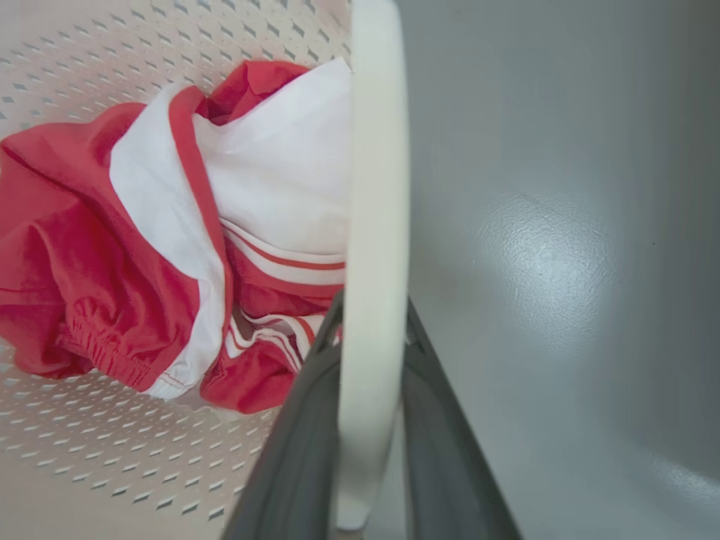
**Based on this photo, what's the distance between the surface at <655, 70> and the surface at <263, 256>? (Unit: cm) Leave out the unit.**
27.3

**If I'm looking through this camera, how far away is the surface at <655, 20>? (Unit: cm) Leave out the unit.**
23.0

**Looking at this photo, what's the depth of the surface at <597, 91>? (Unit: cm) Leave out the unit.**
22.1

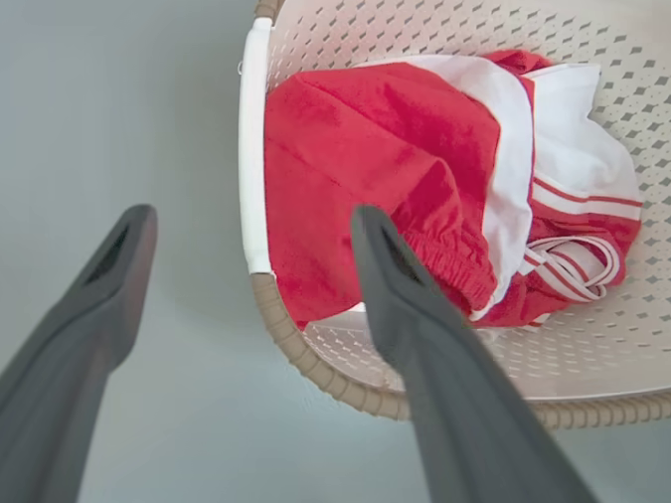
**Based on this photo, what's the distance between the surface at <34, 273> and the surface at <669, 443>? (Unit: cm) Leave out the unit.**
46.0

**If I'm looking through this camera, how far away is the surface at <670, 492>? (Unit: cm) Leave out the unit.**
40.3

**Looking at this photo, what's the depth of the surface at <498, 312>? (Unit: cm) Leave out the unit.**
31.8

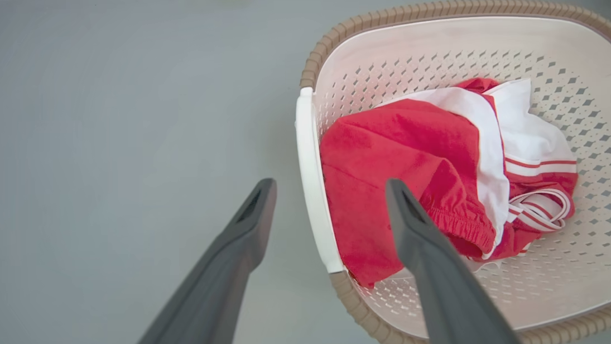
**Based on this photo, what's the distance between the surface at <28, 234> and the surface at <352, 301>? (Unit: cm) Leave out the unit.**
33.2

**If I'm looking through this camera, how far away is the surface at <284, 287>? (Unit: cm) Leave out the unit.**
26.7

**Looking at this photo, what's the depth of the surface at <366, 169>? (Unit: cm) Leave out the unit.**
20.6

